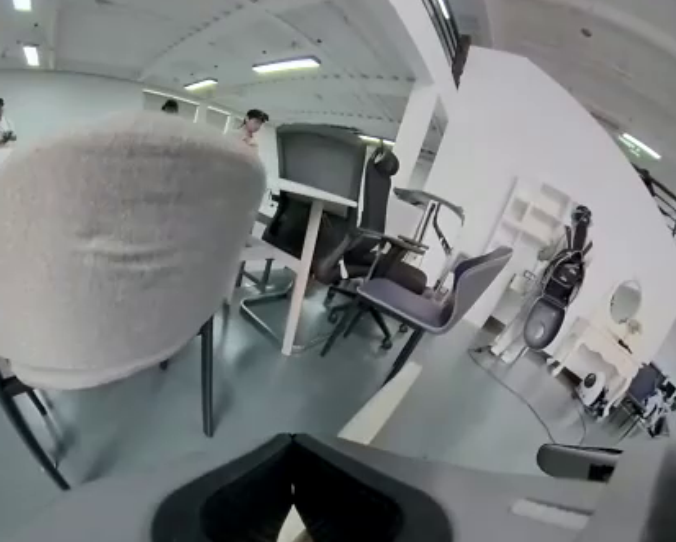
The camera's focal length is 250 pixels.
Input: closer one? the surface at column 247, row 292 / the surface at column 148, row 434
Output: the surface at column 148, row 434
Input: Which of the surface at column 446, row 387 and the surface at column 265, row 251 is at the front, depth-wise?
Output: the surface at column 265, row 251
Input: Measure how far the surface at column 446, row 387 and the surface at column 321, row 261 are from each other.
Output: 107 cm
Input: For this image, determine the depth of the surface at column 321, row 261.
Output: 109 cm
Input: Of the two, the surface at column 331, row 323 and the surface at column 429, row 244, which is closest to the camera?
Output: the surface at column 331, row 323
